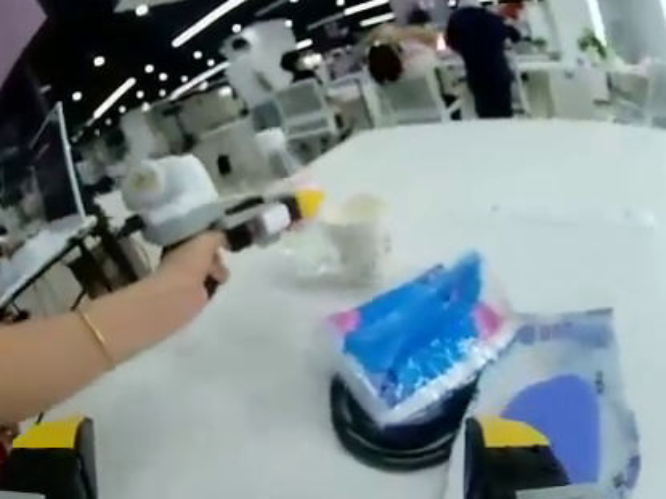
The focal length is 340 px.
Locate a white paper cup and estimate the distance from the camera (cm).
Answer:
[357,236], 32.5 cm

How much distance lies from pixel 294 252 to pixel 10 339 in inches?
14.47

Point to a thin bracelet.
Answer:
(100, 337)

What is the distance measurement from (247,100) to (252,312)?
3.519 metres

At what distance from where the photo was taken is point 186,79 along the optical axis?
165.85 inches

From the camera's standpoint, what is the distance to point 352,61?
3.114m

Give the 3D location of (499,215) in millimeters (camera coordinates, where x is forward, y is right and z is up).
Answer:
(410, 221, 47)

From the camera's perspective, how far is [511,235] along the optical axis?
36.5 cm

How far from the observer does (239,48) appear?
317.4 cm

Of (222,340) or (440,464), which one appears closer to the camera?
(440,464)

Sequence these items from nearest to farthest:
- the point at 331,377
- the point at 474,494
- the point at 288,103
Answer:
1. the point at 474,494
2. the point at 331,377
3. the point at 288,103

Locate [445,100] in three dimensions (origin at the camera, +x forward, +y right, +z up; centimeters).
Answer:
(224.3, 85.4, 109.0)

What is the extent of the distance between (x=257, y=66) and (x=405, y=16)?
158.4 cm

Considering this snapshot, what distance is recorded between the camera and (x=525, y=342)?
0.223m

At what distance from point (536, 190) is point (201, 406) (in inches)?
20.17

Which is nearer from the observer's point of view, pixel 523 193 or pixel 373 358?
pixel 373 358

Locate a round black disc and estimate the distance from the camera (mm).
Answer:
(393,434), 191 mm

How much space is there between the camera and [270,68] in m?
3.172

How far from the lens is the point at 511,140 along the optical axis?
0.663m

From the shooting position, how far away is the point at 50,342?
18.0 cm
